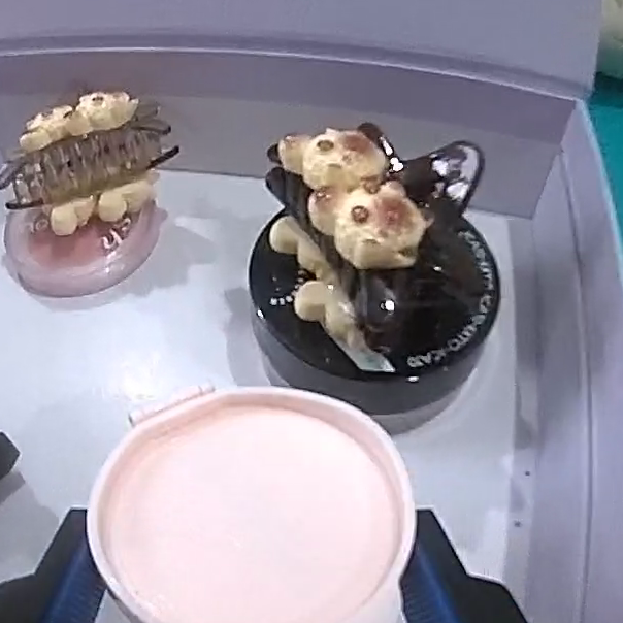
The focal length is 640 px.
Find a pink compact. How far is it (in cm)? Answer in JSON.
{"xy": [251, 519], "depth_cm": 11.1}
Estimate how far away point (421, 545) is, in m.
0.103
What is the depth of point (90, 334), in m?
0.197
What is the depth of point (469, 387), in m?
0.176
